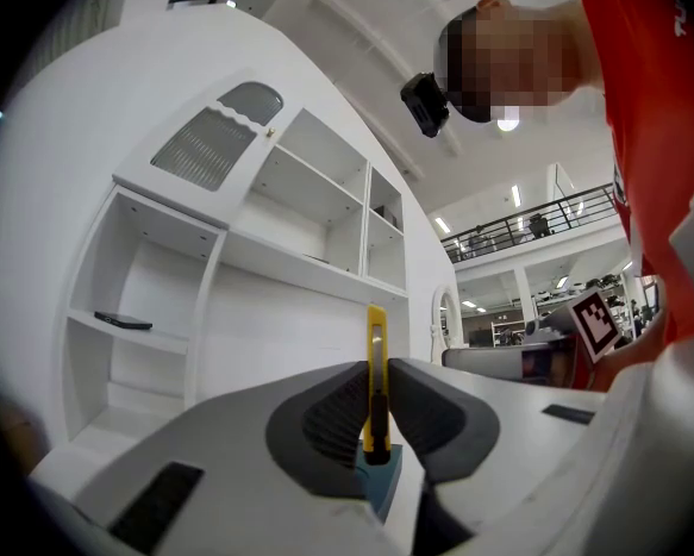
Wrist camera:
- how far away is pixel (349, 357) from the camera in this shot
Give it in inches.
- 29.7 in from the camera.
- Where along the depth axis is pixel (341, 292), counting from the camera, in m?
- Estimated at 0.722 m.
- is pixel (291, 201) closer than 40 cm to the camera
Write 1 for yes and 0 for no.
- 0
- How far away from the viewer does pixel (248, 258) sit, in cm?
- Maybe 48.0 cm.
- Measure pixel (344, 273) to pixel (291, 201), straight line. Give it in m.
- About 0.383 m.
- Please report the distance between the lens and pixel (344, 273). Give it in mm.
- Its depth is about 546 mm.
